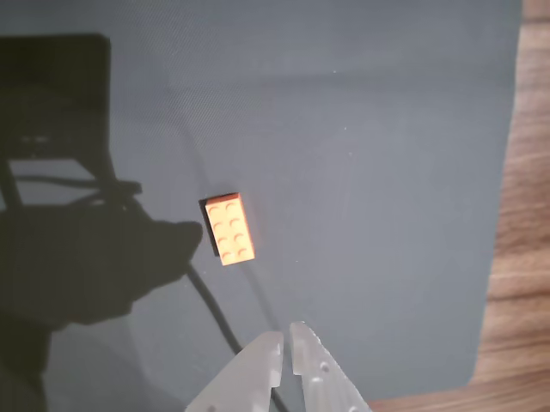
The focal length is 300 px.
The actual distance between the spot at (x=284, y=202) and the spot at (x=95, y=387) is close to 15 centimetres.
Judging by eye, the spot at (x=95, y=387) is 17 centimetres from the camera.
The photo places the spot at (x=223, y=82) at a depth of 14 centimetres.
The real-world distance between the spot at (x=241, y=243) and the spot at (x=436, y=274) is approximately 12 centimetres.
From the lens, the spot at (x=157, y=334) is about 17 centimetres away.
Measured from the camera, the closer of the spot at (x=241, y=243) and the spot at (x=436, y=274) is the spot at (x=241, y=243).
